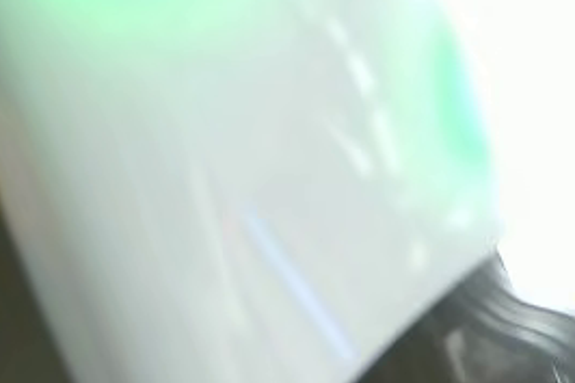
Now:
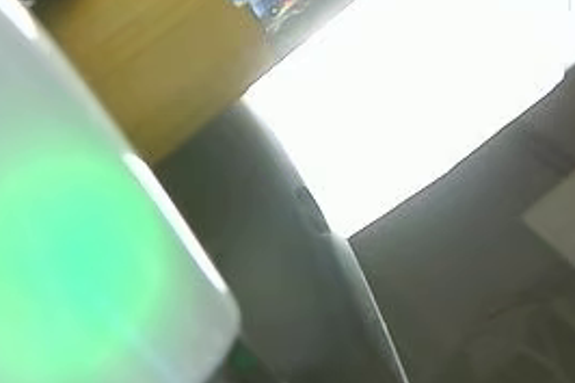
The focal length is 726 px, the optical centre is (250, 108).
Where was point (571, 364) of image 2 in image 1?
out of view
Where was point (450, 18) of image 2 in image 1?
out of view
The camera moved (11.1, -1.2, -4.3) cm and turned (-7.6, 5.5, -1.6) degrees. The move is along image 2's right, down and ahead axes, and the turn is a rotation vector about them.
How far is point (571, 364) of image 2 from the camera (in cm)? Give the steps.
Same point in image 1: out of view, so can't triangulate
Estimated depth ≈ 194.8 cm
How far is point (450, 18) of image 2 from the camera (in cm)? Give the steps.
Same point in image 1: out of view, so can't triangulate
Estimated depth ≈ 63.7 cm
